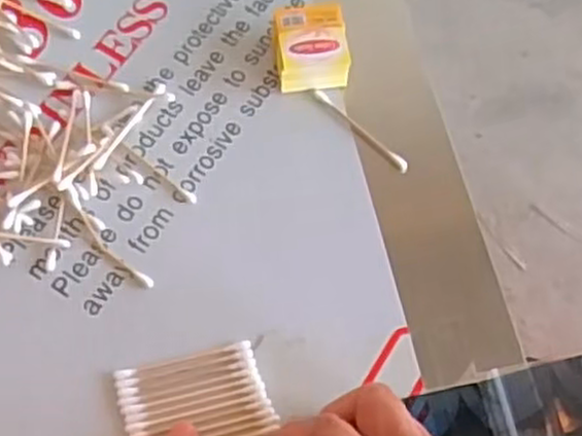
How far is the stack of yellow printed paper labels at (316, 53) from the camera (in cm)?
47.1
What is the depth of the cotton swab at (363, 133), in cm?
46.5
